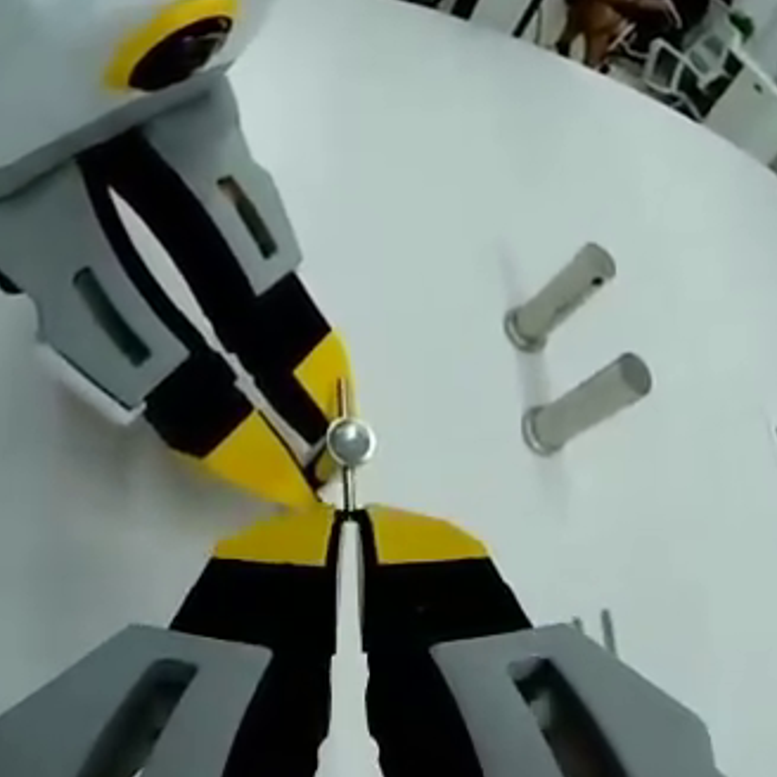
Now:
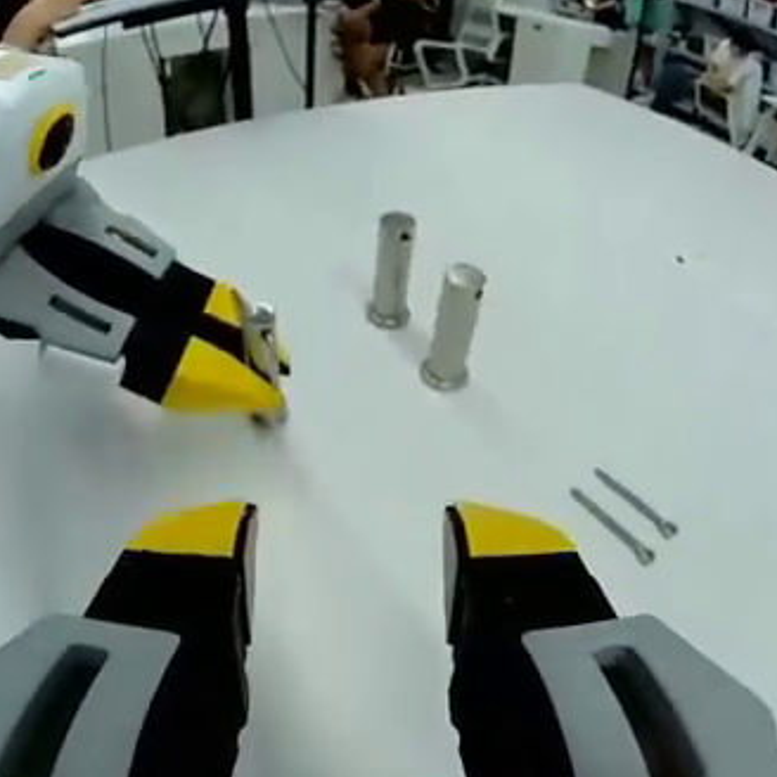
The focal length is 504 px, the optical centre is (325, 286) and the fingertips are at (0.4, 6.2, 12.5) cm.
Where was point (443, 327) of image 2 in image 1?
[577, 396]
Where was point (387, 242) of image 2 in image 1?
[574, 273]
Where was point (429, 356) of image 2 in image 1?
[543, 408]
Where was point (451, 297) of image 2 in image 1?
[608, 379]
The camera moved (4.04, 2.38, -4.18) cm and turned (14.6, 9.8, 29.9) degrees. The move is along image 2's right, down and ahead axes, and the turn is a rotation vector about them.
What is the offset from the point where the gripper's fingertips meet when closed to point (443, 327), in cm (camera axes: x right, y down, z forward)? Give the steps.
In image 1: (577, 396)
Lens distortion: too large to triangulate
Depth: about 23.1 cm
Right of the camera = (x - centre x) * depth / focal length = (443 - 325) * 23.1 / 504 = 5.4 cm
Down from the camera = (y - centre y) * depth / focal length = (327 - 286) * 23.1 / 504 = 1.9 cm
From the fingertips = (right, down, depth) - fingertips = (5.4, 1.9, 23.1) - (0.4, 6.2, 12.5) = (5.0, -4.3, 10.6) cm
Between the fingers? no
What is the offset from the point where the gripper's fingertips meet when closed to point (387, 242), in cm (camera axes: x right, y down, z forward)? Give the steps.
In image 1: (574, 273)
Lens distortion: too large to triangulate
Depth: about 26.1 cm
Right of the camera = (x - centre x) * depth / focal length = (387 - 325) * 26.1 / 504 = 3.2 cm
Down from the camera = (y - centre y) * depth / focal length = (242 - 286) * 26.1 / 504 = -2.3 cm
From the fingertips = (right, down, depth) - fingertips = (3.2, -2.3, 26.1) - (0.4, 6.2, 12.5) = (2.8, -8.5, 13.6) cm
Between the fingers? no
